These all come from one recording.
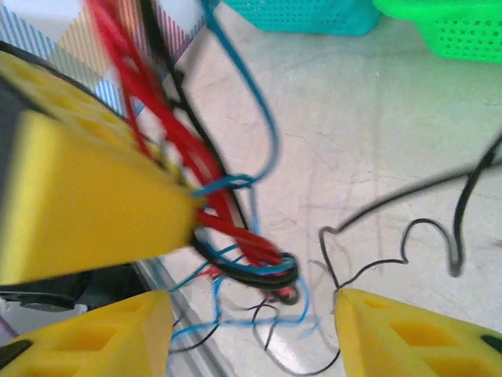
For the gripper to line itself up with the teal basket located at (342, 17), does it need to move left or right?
Right.
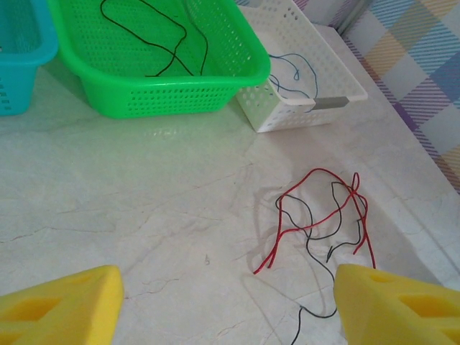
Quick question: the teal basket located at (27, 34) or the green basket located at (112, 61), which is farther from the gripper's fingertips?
The green basket.
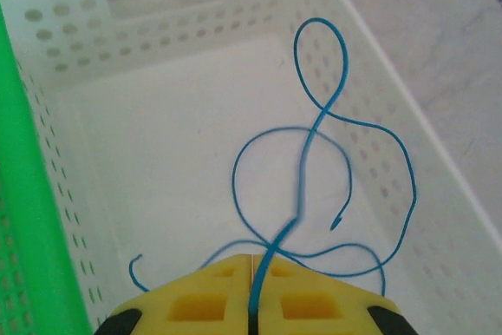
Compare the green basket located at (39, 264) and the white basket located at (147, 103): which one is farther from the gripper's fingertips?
The white basket.
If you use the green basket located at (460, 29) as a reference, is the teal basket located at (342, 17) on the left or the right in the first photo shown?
Left.
